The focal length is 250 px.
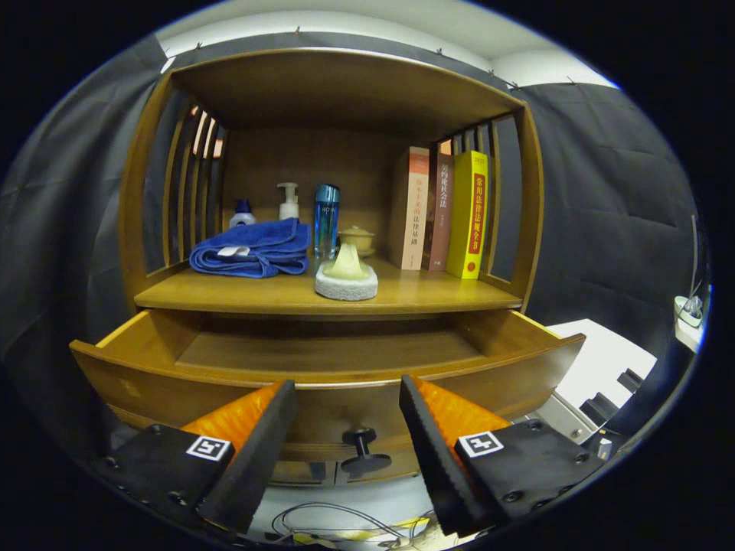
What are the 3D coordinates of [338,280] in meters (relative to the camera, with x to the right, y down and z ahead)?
(-0.033, 0.006, 0.284)

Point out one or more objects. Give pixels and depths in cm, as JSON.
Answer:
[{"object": "drawer", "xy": [328, 360], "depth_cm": 35.2}, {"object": "folded blue towel", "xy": [253, 248], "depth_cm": 35.4}, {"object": "countertop", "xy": [426, 294], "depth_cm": 33.2}, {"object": "white sponge", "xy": [346, 287], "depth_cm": 28.0}]

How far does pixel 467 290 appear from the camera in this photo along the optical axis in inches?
14.42

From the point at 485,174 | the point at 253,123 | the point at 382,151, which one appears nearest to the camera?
the point at 485,174

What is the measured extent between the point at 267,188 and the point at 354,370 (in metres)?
0.50

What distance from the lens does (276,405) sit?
102 millimetres

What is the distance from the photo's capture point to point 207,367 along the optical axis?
0.28 m

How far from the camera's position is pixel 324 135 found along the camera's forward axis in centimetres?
52.9

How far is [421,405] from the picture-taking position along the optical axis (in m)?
0.11

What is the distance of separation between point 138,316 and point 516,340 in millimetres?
521

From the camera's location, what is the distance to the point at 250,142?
1.604 ft

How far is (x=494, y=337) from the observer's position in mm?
368

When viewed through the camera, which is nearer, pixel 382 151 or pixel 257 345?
pixel 257 345

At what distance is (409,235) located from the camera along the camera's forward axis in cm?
47.0

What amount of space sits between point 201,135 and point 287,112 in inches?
7.54

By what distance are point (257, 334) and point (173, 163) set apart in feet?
1.19

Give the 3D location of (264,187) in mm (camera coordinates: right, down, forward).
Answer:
(-241, -248, 532)
